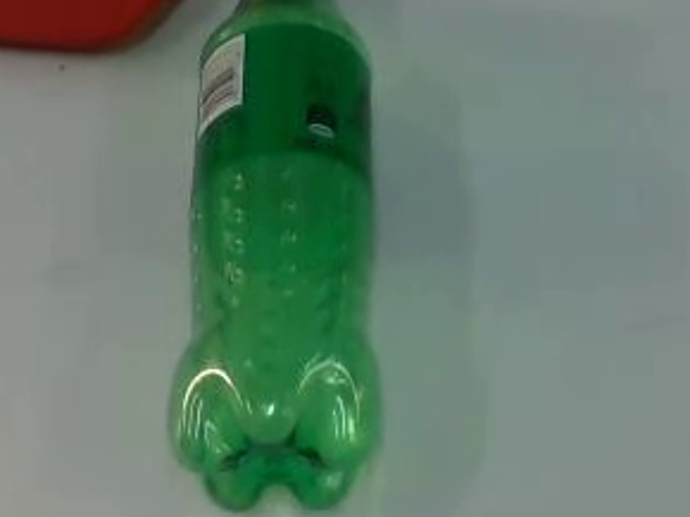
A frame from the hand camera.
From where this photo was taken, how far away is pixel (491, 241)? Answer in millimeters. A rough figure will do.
Estimated at 505 mm.

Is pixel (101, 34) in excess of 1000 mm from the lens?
nope

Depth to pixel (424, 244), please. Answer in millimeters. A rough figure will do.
It's roughly 505 mm from the lens.

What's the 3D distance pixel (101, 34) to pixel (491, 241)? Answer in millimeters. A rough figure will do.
Roughly 176 mm.

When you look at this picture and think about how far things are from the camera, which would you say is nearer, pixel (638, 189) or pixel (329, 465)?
It looks like pixel (329, 465) is nearer.

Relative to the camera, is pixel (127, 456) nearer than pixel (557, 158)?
yep

